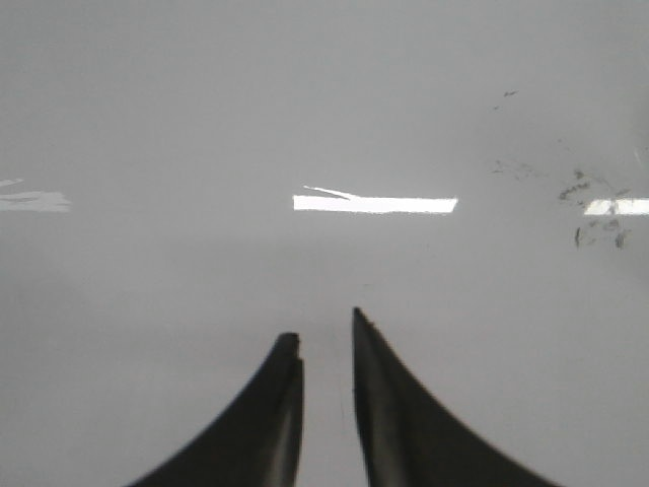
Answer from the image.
Depth to the glossy grey whiteboard near <202, 113>, please. (Unit: centimetres) Use a full sentence. -> The glossy grey whiteboard near <202, 113> is at a depth of 38.5 centimetres.
The spot at pixel <317, 223> and the spot at pixel <548, 61>: distance? (Unit: centimetres) Use a full sentence. -> The 3D distance between the spot at pixel <317, 223> and the spot at pixel <548, 61> comes to 21.4 centimetres.
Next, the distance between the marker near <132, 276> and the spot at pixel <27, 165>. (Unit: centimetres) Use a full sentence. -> No marker in view, so I can't say.
